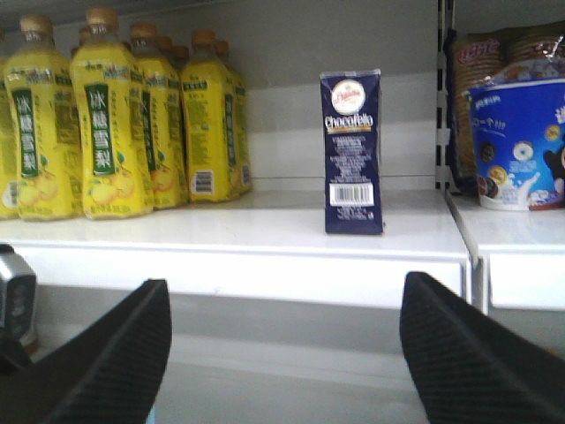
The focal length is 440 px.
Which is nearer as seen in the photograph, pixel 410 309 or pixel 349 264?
pixel 410 309

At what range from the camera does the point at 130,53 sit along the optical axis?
45.2 cm

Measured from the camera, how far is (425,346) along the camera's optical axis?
0.342 feet

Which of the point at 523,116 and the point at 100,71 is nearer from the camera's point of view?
the point at 523,116

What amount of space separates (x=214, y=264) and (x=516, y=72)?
0.367 metres

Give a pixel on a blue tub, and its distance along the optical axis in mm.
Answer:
[521, 146], 357 mm

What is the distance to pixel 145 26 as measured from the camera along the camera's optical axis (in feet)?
1.642

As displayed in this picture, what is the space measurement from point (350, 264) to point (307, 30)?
411 mm

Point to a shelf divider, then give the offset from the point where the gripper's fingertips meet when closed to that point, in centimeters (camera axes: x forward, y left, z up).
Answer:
(441, 116), offset (44.9, -20.2, 13.6)

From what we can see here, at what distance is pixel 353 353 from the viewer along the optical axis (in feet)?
2.149

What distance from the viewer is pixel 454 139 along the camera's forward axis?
507 millimetres

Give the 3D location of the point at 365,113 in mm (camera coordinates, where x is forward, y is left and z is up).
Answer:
(304, -56, 59)

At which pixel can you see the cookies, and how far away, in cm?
(353, 150), 30.8 cm

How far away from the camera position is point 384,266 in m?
0.286

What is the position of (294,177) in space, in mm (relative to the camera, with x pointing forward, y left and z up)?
(638, -14, 31)

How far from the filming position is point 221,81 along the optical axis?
534 mm

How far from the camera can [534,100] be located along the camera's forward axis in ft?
1.130

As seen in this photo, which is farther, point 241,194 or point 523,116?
point 241,194

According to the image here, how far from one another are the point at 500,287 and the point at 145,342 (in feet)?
0.694

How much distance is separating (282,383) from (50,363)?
0.652 m
